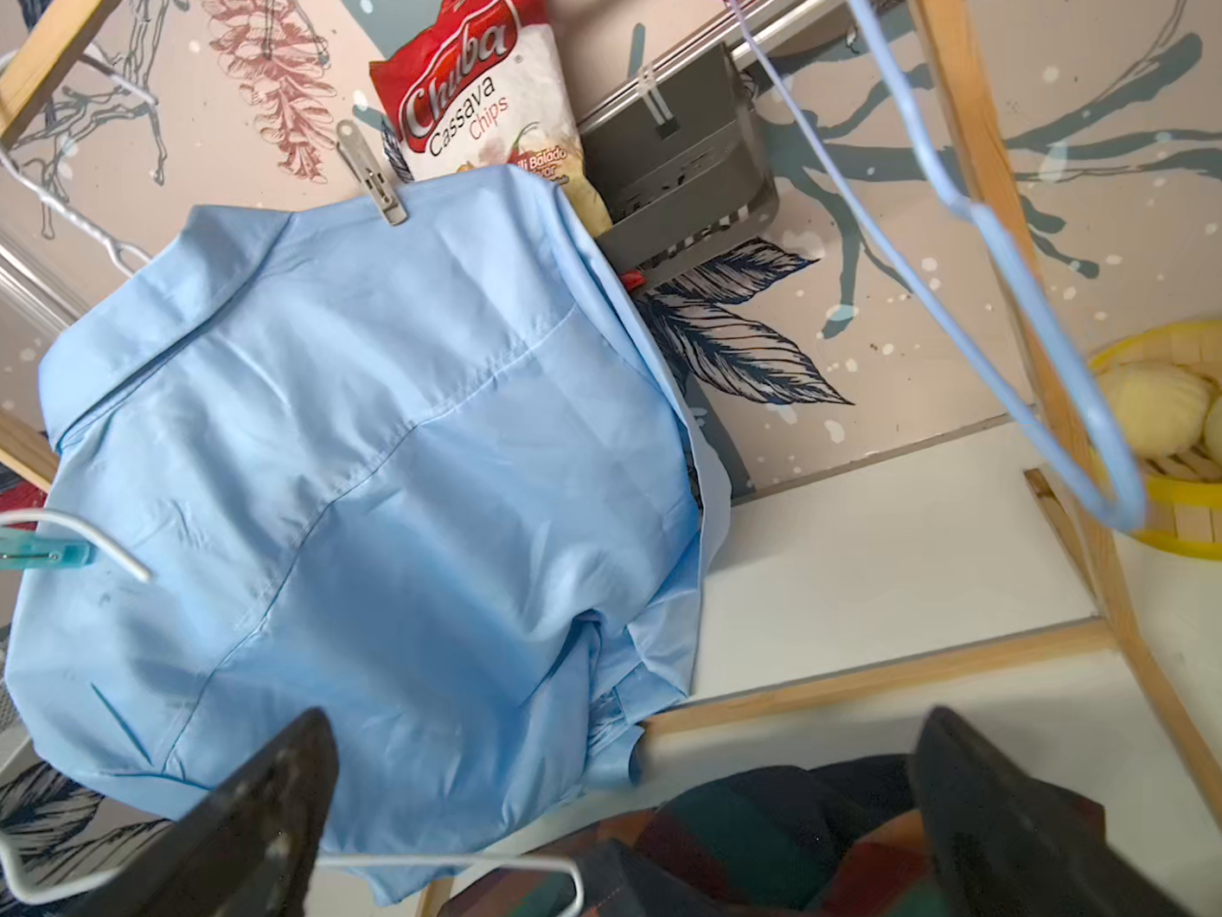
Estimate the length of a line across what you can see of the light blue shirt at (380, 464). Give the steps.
Real span: about 39.1 cm
Opposite edges: (337, 849), (413, 184)
Apparent span = sqrt((413 - 337)^2 + (849 - 184)^2) = 669 px
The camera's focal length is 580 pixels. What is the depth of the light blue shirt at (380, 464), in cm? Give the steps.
Distance from the camera = focal length * real span / apparent span = 580 * 39.1 / 669 = 33.9 cm
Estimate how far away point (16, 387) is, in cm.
66.7
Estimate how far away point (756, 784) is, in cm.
33.3
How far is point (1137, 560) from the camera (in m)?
0.420
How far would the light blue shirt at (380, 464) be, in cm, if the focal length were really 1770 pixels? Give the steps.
Distance from the camera = focal length * real span / apparent span = 1770 * 39.1 / 669 = 103.4 cm
